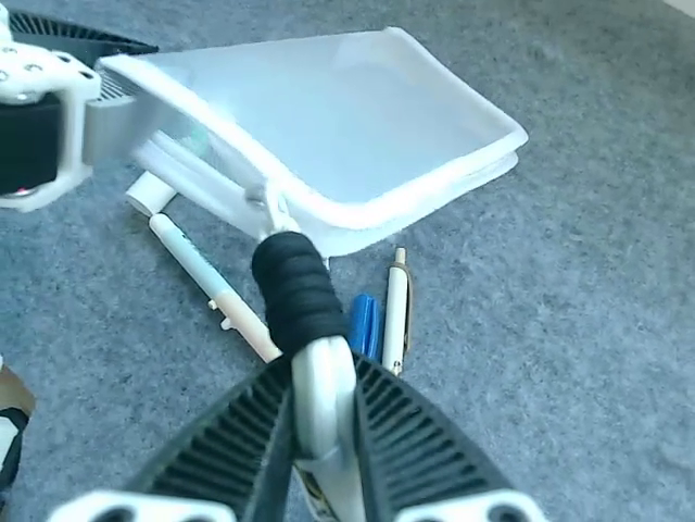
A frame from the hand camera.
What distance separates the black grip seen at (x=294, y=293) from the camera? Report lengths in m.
Approx. 0.112 m.

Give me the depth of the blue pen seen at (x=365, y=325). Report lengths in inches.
Approx. 10.3 in.

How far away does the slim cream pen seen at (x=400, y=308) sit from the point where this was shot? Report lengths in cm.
Approx. 26.7 cm.

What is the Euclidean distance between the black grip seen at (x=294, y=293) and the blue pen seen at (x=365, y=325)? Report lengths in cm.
Approx. 15.2 cm.

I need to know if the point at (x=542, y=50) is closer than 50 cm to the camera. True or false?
True.

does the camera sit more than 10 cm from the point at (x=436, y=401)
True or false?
True.

